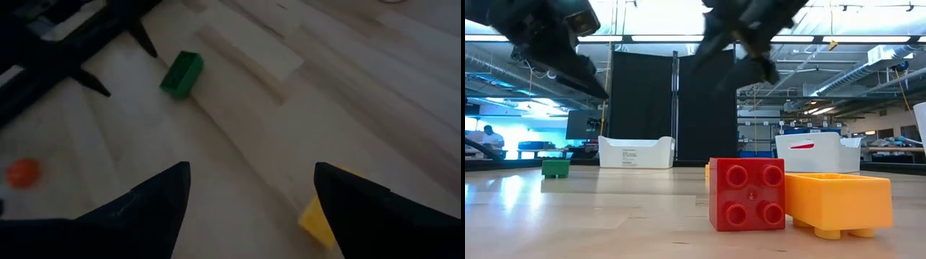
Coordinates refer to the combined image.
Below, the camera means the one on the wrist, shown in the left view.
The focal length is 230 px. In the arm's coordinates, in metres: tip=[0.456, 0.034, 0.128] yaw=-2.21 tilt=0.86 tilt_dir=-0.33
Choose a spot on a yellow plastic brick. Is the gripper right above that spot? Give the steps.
Yellow plastic brick: at (316, 215)
Where the gripper would land: (291, 207)
Error right in the image ≈ 0.022 m
Error up in the image ≈ -0.010 m
Image right, in the arm's axes = (cos(yaw), sin(yaw)) = (cos(-2.21), sin(-2.21)) = (-0.597, -0.803)
Image up, in the arm's axes = (-sin(yaw), cos(yaw)) = (0.803, -0.597)
Move = error right × image right + error up × image up = 0.022 × (-0.597, -0.803) + (-0.010) × (0.803, -0.597) = (-0.021, -0.012) m
Goal = tip + move = (0.456, 0.034) + (-0.021, -0.012) = (0.435, 0.022) m
Distance to move = √((-0.021)² + (-0.012)²) = 0.024 m
Lined up (within 0.02 m)? 0.024 ≥ 0.02, so no
